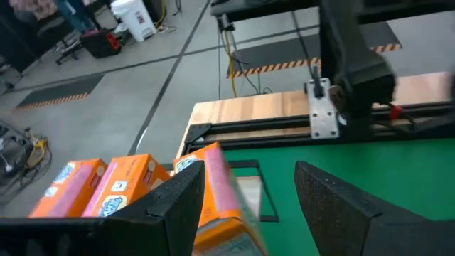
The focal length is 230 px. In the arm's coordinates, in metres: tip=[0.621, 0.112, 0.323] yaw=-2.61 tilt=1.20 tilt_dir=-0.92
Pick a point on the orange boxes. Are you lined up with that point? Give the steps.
Orange boxes: pixel (106, 188)
Going straight down, the gripper lands: below the picture
Gap right in the picture ~ -0.131 m
Gap up in the picture ~ 0.040 m
Picture right, in the arm's axes = (cos(yaw), sin(yaw)) = (cos(-2.61), sin(-2.61)) = (-0.862, -0.507)
Picture up, in the arm's axes = (-sin(yaw), cos(yaw)) = (0.507, -0.862)
Move = gap right * picture right + gap up * picture up = -0.131 * (-0.862, -0.507) + 0.040 * (0.507, -0.862) = (0.133, 0.032) m
Target = tip + move = (0.621, 0.112) + (0.133, 0.032) = (0.754, 0.144) m
Distance to move = sqrt(0.133**2 + 0.032**2) = 0.137 m
Lined up (within 0.02 m)? 0.137 >= 0.02, so no
